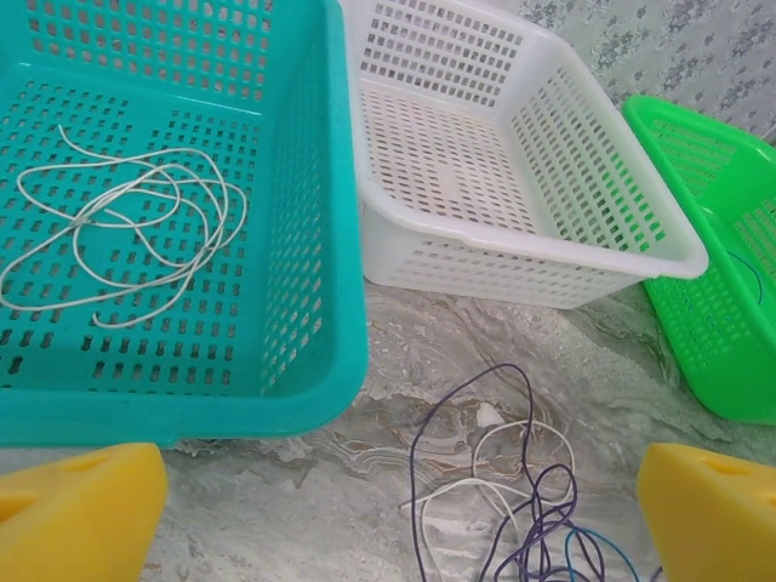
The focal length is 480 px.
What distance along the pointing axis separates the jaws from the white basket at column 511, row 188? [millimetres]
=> Close to 414 millimetres.
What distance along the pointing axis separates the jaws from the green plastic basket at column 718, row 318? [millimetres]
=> Close to 256 millimetres.
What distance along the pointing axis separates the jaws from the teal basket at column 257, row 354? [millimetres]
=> Close to 159 millimetres.
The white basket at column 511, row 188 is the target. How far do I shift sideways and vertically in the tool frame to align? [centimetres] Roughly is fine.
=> The sideways and vertical offset from the gripper's axis to the white basket at column 511, row 188 is 11 centimetres to the right and 4 centimetres down.
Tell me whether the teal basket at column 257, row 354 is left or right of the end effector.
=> Should be left.
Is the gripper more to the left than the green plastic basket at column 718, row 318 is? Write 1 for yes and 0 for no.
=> 1
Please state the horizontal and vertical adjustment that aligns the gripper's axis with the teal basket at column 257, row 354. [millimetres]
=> In gripper coordinates, pointing the fingers straight at the teal basket at column 257, row 354 calls for a shift of 81 millimetres to the left and 77 millimetres down.
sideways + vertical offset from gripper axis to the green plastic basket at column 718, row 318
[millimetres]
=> Go 248 millimetres to the right and 105 millimetres down.
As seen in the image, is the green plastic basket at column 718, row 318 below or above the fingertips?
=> In the image, the green plastic basket at column 718, row 318 is above the fingertips.
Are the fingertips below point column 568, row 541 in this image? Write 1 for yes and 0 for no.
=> 0.
